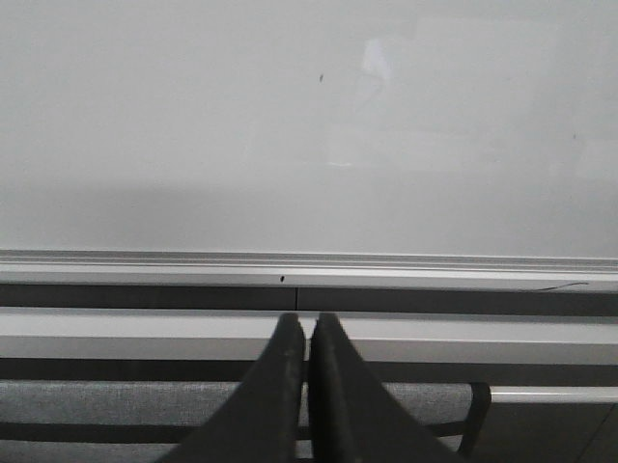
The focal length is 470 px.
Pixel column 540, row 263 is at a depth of 27.2 cm.
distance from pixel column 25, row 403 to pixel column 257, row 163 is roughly 19.7 cm
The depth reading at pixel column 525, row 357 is 26.8 cm.
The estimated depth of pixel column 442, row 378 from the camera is 29.0 cm.
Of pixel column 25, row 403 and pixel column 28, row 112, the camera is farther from pixel column 25, row 403.
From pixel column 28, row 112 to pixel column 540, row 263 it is 28.3 cm.
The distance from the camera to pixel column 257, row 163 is 24.7 cm.
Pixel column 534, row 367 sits 28.2 cm from the camera.
